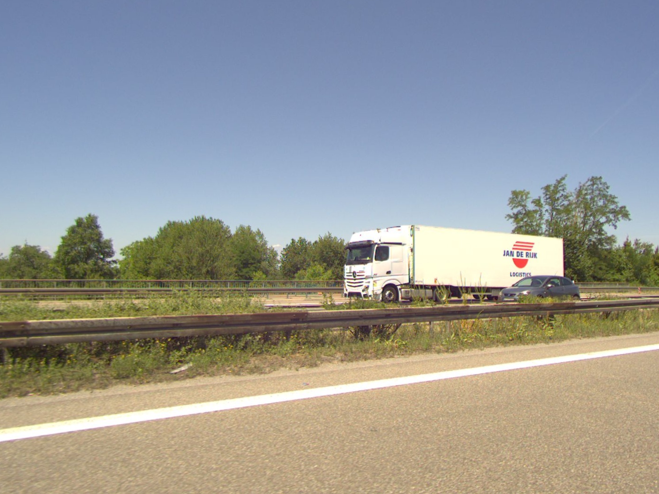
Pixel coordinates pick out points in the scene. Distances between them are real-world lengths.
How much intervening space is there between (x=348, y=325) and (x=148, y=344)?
12.9ft

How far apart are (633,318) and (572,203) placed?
48.1 metres

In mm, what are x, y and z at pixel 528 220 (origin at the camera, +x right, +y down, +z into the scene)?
(23963, -3040, 56485)

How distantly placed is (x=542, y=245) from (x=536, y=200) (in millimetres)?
30391

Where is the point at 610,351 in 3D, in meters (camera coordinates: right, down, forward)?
(5.12, 1.83, 8.48)

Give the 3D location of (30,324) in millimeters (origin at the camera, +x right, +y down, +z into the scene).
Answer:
(-3647, 903, 5565)

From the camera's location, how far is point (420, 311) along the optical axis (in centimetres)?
926

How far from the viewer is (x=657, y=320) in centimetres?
1305

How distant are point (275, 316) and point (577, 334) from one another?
726 centimetres

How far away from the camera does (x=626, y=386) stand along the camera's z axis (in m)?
6.01

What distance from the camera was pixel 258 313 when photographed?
286 inches

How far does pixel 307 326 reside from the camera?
8272 mm

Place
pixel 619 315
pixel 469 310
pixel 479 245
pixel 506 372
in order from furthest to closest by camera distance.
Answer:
pixel 479 245, pixel 619 315, pixel 469 310, pixel 506 372

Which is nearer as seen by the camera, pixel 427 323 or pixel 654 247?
pixel 427 323

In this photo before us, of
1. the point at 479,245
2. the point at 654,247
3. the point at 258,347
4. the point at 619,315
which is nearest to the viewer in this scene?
the point at 258,347

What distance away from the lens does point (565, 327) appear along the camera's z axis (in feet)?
36.1

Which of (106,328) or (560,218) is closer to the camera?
(106,328)

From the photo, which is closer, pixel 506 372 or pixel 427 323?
pixel 506 372

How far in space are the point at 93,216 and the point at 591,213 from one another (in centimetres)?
7379

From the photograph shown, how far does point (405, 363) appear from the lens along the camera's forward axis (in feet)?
22.9

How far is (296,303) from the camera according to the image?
9.37 metres

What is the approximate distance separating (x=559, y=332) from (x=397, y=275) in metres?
13.9

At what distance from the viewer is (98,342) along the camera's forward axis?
6.25 meters
